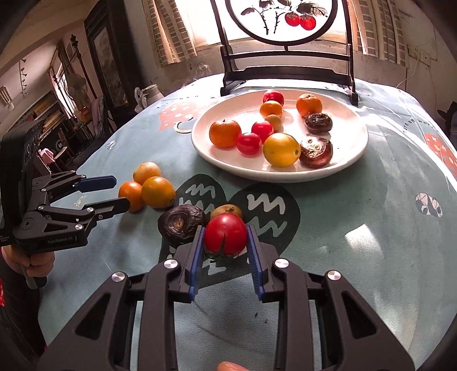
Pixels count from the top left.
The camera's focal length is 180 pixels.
Moving your eyes upward from the bottom of the picture, which do you hit first: the yellow fruit @ [281, 148] or the dark wrinkled fruit @ [178, 223]? Return JSON. -> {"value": "the dark wrinkled fruit"}
The arm must reach the dark wrinkled fruit @ [178, 223], starting from the yellow fruit @ [281, 148]; which direction across the image is that, right or left? Return JSON. -> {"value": "left"}
If a pointer landed on the yellow fruit @ [281, 148] when it was meant for the dark wrinkled fruit @ [178, 223], which direction would correct it, right or left? Return JSON. -> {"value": "left"}
Comparing closeness to the camera, which of these claims is a mistake: the yellow fruit @ [281, 148] is nearer or the red tomato @ [229, 226] is nearer? Return JSON. -> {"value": "the yellow fruit is nearer"}
Was the camera aimed too far right to have the white oval plate @ [348, 135] centred? Return JSON. -> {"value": "no"}
